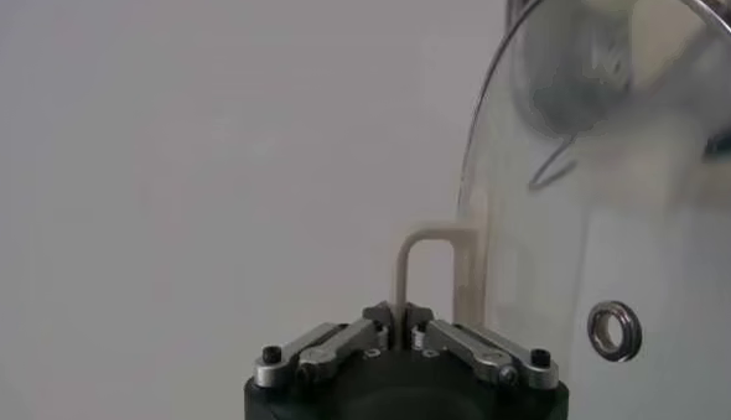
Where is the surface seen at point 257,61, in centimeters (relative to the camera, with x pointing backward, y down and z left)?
(-53.9, -19.5, 14.2)

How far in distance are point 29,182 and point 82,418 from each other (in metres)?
0.338

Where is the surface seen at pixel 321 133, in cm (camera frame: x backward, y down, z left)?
(-54.6, -10.2, 5.8)

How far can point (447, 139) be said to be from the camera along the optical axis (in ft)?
1.811

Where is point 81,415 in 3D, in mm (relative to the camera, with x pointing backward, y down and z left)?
(-576, 292, 404)

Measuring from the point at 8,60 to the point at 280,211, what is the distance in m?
0.411

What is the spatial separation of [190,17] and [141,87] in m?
0.112

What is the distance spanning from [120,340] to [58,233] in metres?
0.169

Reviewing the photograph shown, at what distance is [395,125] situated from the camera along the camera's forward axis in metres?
0.548

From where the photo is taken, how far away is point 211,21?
1.759 ft

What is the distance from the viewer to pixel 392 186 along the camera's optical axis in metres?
0.553

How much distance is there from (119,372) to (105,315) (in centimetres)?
8.3

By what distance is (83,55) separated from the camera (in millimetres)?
543

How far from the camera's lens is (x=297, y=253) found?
55.7cm

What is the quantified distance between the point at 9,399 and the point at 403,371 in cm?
69.5

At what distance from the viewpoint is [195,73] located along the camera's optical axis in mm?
542

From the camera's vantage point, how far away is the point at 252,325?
0.563 meters

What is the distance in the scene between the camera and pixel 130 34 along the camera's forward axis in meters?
0.539
